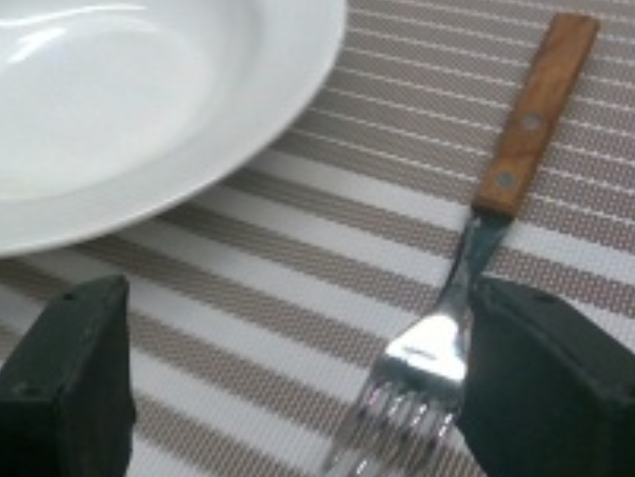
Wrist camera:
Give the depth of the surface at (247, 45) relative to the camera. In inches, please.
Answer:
10.0
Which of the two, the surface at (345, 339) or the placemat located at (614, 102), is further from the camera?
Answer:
placemat located at (614, 102)
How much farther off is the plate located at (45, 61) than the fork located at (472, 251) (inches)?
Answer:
2.8
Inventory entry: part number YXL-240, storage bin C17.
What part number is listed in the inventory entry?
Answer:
The part number listed is YXL-240.
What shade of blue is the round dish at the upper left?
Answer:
It's white, not blue.
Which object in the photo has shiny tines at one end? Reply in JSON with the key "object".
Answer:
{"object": "fork"}
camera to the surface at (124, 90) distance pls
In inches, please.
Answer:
10.4
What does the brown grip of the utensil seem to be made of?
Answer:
It seems to be made of wood.
